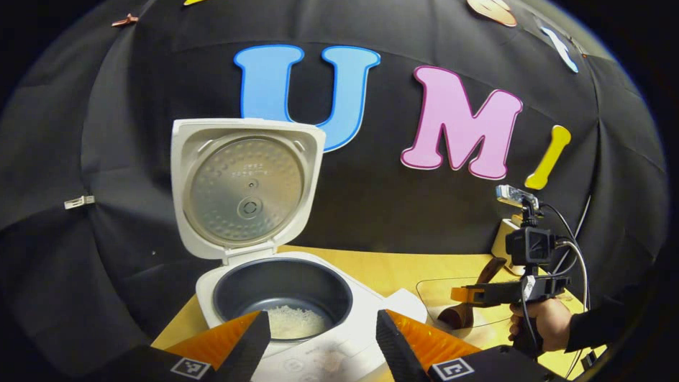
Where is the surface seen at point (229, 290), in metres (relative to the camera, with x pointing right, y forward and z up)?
(-0.162, 0.282, -0.165)

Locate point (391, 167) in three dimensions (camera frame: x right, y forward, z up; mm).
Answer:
(134, 580, 69)

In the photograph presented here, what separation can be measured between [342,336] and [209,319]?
167mm

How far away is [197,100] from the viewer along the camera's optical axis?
0.454m

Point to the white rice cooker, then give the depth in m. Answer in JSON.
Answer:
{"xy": [303, 350], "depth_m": 0.150}

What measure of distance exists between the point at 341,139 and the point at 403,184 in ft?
0.700

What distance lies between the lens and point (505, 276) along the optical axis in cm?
59.2

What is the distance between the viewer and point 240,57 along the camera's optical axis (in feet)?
1.398

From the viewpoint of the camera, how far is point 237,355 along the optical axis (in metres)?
0.072

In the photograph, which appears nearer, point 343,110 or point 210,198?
point 210,198

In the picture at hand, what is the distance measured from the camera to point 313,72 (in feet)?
1.526

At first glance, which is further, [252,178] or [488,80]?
[488,80]

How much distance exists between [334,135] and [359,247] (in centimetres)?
39.9

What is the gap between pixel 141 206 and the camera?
1.633 feet

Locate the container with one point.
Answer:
(460, 317)

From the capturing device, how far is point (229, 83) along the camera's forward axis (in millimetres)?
450

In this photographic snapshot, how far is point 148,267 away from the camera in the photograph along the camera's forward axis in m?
0.505

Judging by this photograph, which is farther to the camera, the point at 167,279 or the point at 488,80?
the point at 167,279

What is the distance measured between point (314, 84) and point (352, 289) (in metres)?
0.482
